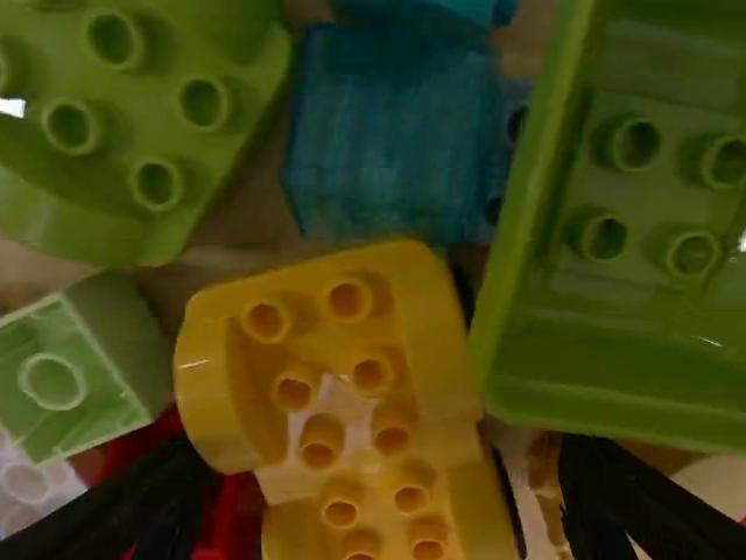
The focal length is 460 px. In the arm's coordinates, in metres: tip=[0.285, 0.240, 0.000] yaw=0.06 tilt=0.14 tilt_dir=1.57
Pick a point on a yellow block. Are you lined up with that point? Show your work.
Yellow block: pixel (345, 384)
Spot straight below the gripper: (385, 449)
Offset right in the image ~ -0.008 m
Offset up in the image ~ 0.021 m
Image right, in the arm's axes = (cos(yaw), sin(yaw)) = (cos(0.06), sin(0.06)) = (0.998, 0.060)
Image up, in the arm's axes = (-sin(yaw), cos(yaw)) = (-0.060, 0.998)
Move = offset right * image right + offset up * image up = -0.008 * (0.998, 0.060) + 0.021 * (-0.060, 0.998) = (-0.009, 0.020) m
New position = tip + move = (0.285, 0.240) + (-0.009, 0.020) = (0.276, 0.260) m
Distance to move = sqrt((-0.009)**2 + 0.020**2) = 0.022 m
Lined up (within 0.02 m)? 0.022 >= 0.02, so no
